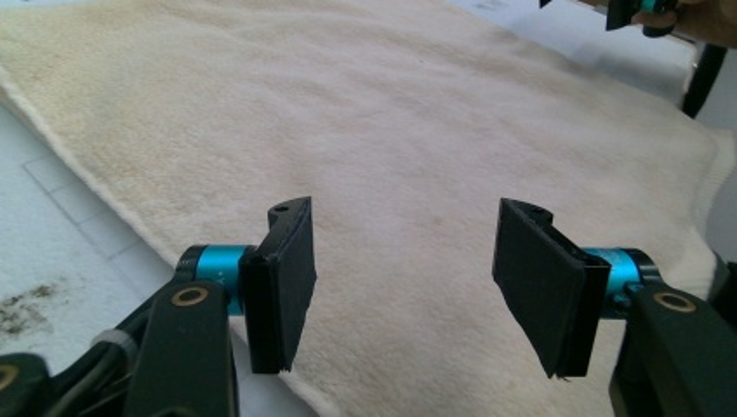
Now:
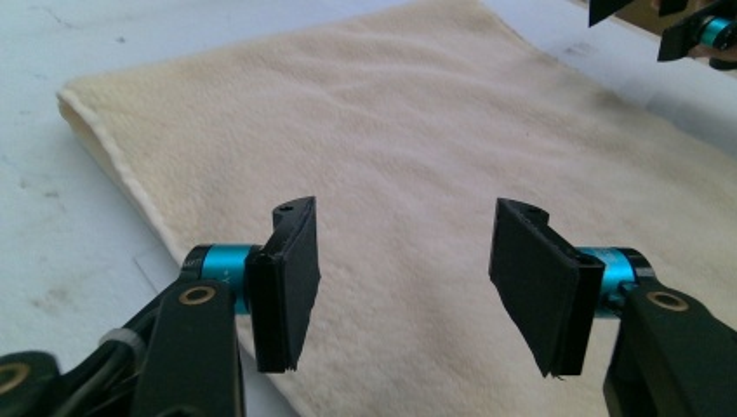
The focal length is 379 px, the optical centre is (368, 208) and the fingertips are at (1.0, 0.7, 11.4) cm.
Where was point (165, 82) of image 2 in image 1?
[61, 21]
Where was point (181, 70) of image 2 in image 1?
[79, 13]
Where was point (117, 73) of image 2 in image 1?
[8, 12]
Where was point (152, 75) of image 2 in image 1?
[45, 14]
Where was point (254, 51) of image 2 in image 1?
[157, 0]
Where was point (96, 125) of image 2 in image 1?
out of view
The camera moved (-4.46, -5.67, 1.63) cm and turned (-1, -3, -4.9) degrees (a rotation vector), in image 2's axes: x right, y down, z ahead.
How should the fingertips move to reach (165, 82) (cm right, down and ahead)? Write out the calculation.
In image 1: (61, 21)
Lens distortion: small
Without the rotation = (61, 21) rotated by (1, 3, 4.9) degrees = (106, -4)
Parallax in y = -4 - 82 = -86 px
Pixels from centre = -4 - 208 = -212 px
Depth = (focal length * move down - pixels from centre * move ahead) / parallax = (379 * (-5.67) - (-212) * 1.63) / (-86) = (-2148.93 - (-345.56)) / (-86) = -1803.37 / (-86) = 21.0 cm
Right of the camera = (x - centre x) * depth / focal length = (165 - 368) * 21.0 / 379 = -11.2 cm
Down from the camera = (y - centre y) * depth / focal length = (82 - 208) * 21.0 / 379 = -7.0 cm
Offset = (right, down, depth) - fingertips = (-11.2, -7.0, 21.0) - (1.0, 0.7, 11.4) = (-12.2, -7.7, 9.6) cm
Between the fingers? no
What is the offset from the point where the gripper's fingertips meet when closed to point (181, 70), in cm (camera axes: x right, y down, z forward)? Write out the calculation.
In image 1: (79, 13)
Lens distortion: small
Without the rotation = (79, 13) rotated by (1, 3, 4.9) degrees = (124, -11)
Parallax in y = -11 - 70 = -81 px
Pixels from centre = -11 - 208 = -219 px
Depth = (focal length * move down - pixels from centre * move ahead) / parallax = (379 * (-5.67) - (-219) * 1.63) / (-81) = (-2148.93 - (-356.97)) / (-81) = -1791.96 / (-81) = 22.1 cm
Right of the camera ~ -11.0 cm
Down from the camera ~ -8.2 cm
Offset = (right, down, depth) - fingertips = (-11.0, -8.2, 22.1) - (1.0, 0.7, 11.4) = (-12.0, -8.9, 10.7) cm
Between the fingers? no
